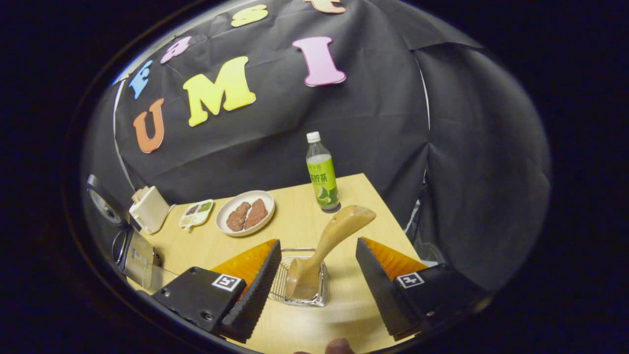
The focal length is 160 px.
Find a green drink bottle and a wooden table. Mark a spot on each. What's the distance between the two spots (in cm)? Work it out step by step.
Green drink bottle: pixel (321, 174), depth ≈ 35.4 cm
Wooden table: pixel (300, 216), depth ≈ 40.2 cm
Offset across the image ≈ 13.3 cm
Depth offset = 40.2 − 35.4 = 4.8 cm
Total distance = √(offset across the image² + depth offset²) = √(13.3² + 4.8²) = 14.1 cm
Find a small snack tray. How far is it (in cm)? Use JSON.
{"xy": [196, 214], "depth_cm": 46.7}
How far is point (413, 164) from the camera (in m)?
0.670
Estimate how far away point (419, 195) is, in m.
0.757
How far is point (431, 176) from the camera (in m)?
0.639
